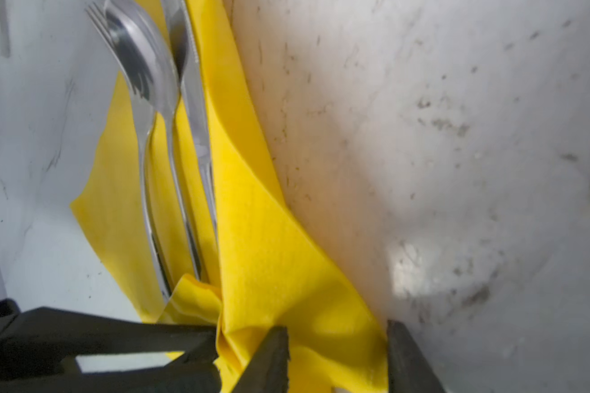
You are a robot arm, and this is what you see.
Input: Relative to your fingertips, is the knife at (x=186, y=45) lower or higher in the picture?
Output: higher
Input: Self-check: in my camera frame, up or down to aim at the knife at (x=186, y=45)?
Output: up
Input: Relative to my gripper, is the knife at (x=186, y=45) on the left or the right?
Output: left
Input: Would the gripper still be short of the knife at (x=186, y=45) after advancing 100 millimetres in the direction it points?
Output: no
